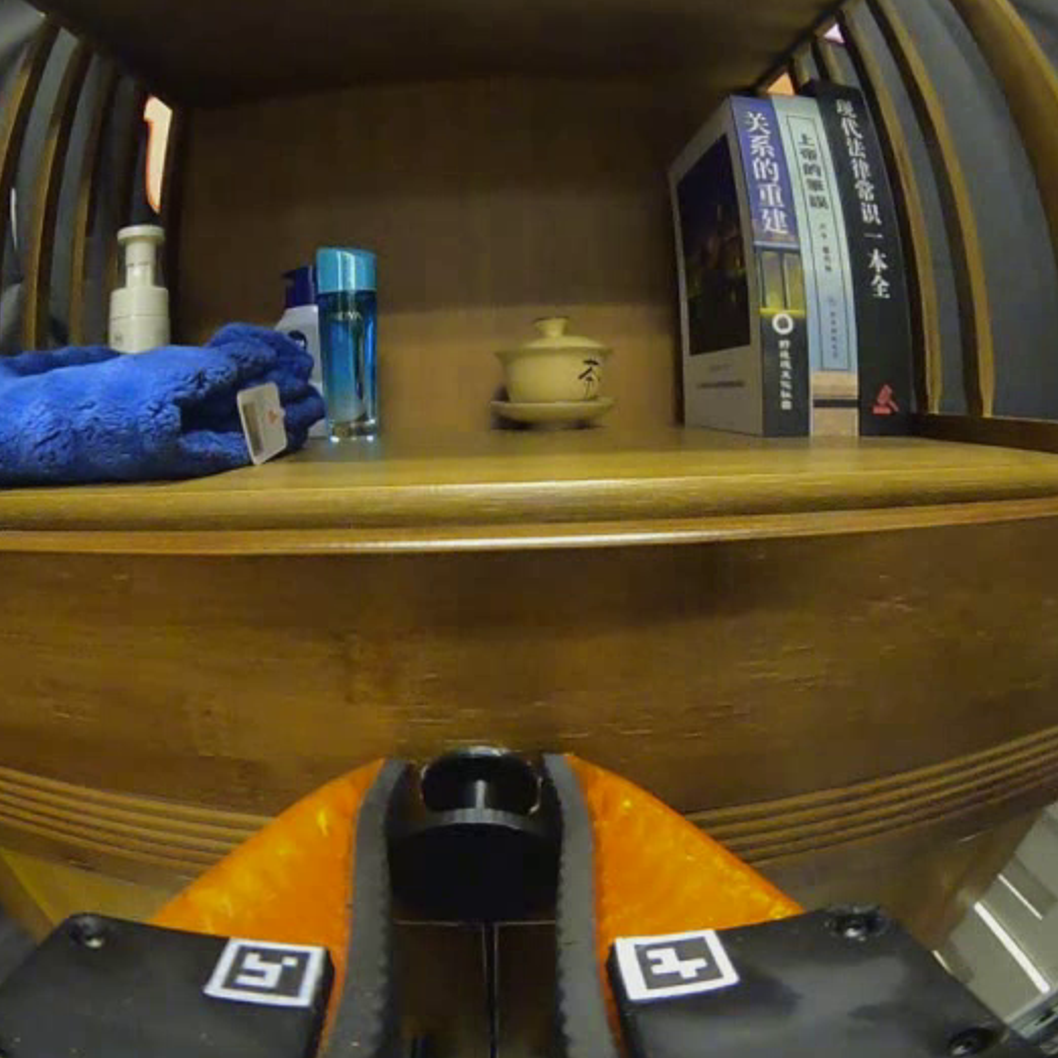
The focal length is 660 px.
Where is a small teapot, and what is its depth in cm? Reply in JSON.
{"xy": [552, 365], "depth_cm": 45.1}
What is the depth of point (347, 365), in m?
0.426
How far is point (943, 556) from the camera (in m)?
0.145
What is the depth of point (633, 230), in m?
0.513
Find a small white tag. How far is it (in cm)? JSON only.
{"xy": [264, 416], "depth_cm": 28.3}
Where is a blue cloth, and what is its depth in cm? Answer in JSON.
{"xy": [47, 416], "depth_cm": 20.6}
